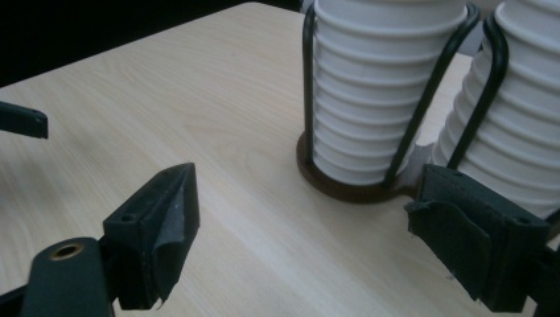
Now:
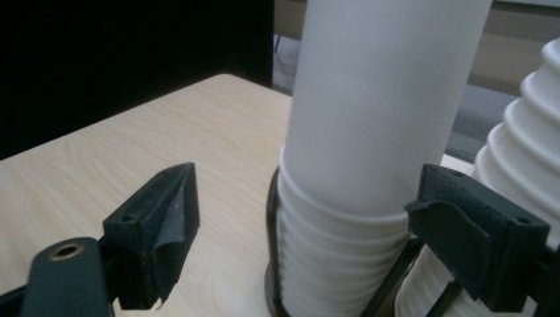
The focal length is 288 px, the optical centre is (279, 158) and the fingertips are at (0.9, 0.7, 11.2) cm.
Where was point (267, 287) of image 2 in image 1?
[299, 154]
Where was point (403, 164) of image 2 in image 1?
out of view
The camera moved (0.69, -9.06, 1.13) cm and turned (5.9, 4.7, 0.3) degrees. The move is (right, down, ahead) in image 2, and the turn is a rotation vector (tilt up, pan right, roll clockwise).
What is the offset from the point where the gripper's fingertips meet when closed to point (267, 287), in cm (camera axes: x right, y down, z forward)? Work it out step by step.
Same point in image 1: (299, 154)
Lens distortion: small
Corrected for the turn = (299, 154) rotated by (-5.9, -4.7, -0.3) degrees = (275, 184)
Parallax in y = 184 - 287 = -103 px
Pixels from centre = 184 - 158 = 26 px
Depth = (focal length · move down - pixels from centre · move ahead) / parallax = (288 · (-9.06) - 26 · 1.13) / (-103) = (-2609.28 - 29.38) / (-103) = -2638.66 / (-103) = 25.6 cm
Right of the camera = (x - centre x) · depth / focal length = (267 - 279) · 25.6 / 288 = -1.1 cm
Down from the camera = (y - centre y) · depth / focal length = (287 - 158) · 25.6 / 288 = 11.5 cm
Offset = (right, down, depth) - fingertips = (-1.1, 11.5, 25.6) - (0.9, 0.7, 11.2) = (-2.0, 10.8, 14.4) cm
Is that point where the fingertips would close? no
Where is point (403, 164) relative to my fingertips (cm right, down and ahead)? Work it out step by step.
Same point in image 1: out of view, so can't triangulate
Depth by eye ≈ 12.8 cm
Right of the camera = (x - centre x) · depth / focal length = (403 - 279) · 12.8 / 288 = 5.5 cm
Down from the camera = (y - centre y) · depth / focal length = (164 - 158) · 12.8 / 288 = 0.3 cm
Offset = (right, down, depth) - fingertips = (5.5, 0.3, 12.8) - (0.9, 0.7, 11.2) = (4.6, -0.4, 1.6) cm
Is that point where the fingertips would close? no
